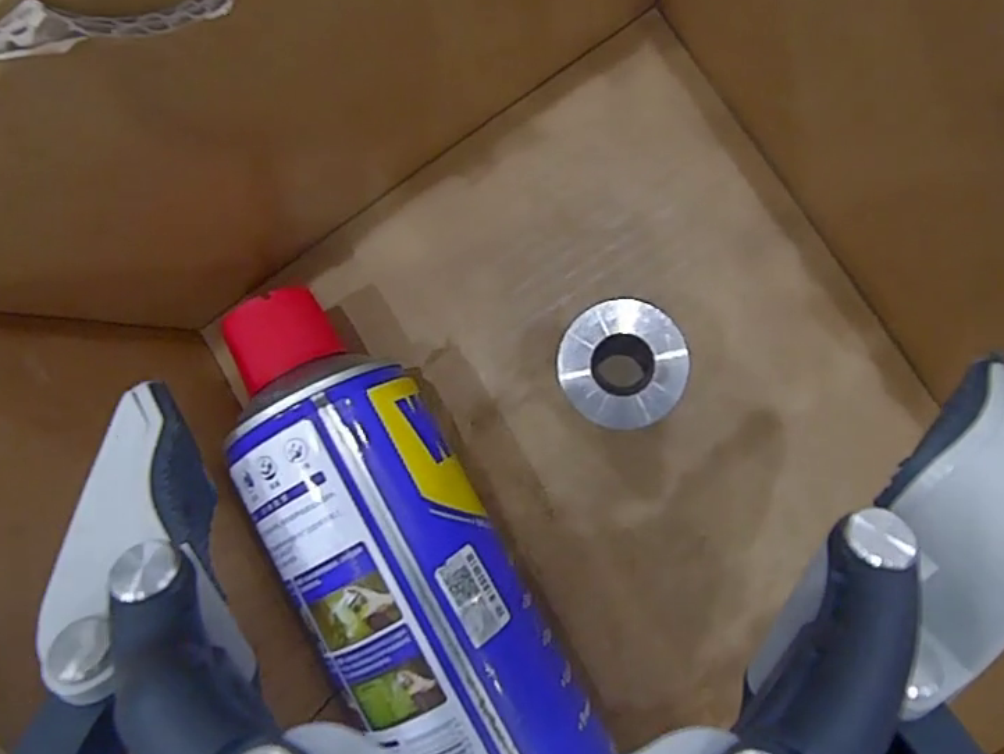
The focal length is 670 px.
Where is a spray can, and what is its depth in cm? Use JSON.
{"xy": [395, 551], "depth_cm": 18.5}
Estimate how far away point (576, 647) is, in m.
0.24
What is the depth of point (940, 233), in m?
0.16
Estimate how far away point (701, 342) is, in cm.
23.8
